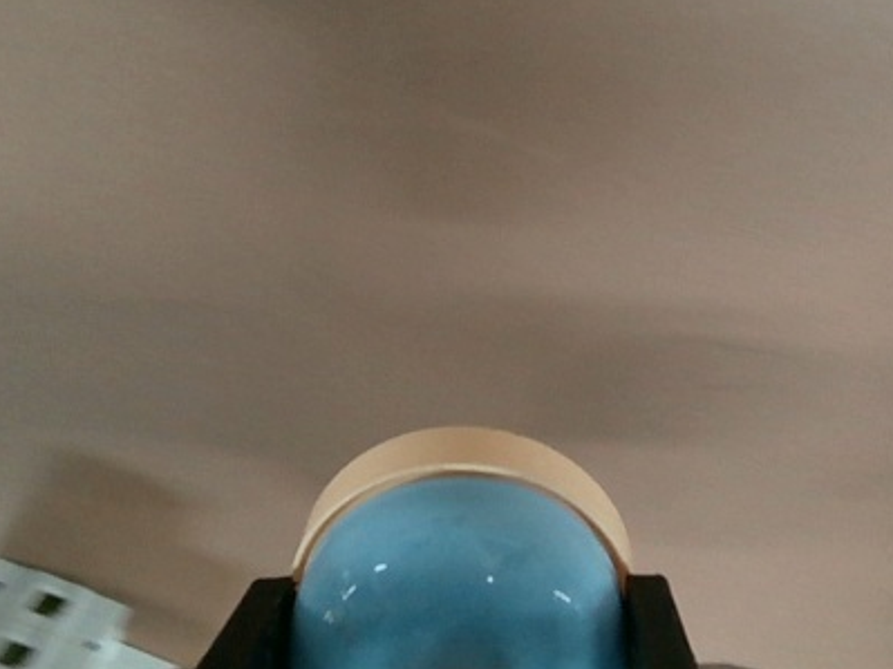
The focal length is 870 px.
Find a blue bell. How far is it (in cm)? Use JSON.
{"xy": [462, 632], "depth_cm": 12.8}
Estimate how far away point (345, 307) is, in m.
0.204
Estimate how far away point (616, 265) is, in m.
0.194
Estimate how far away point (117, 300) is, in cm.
20.6
